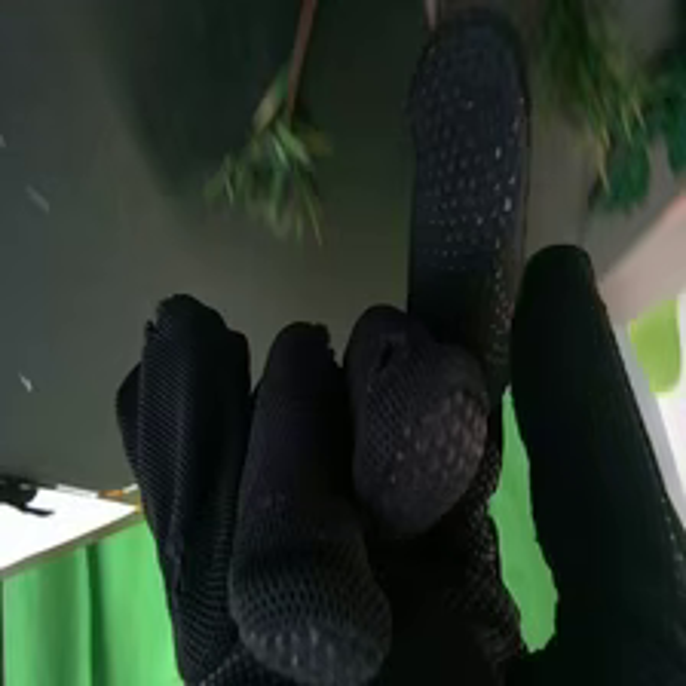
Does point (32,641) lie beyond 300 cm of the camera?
no
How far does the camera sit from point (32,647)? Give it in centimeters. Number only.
106.9
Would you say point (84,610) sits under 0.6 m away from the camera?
no
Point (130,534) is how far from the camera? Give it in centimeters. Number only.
119.3
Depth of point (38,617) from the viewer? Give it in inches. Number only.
42.6
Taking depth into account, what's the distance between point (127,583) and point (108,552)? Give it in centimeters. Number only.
9.0
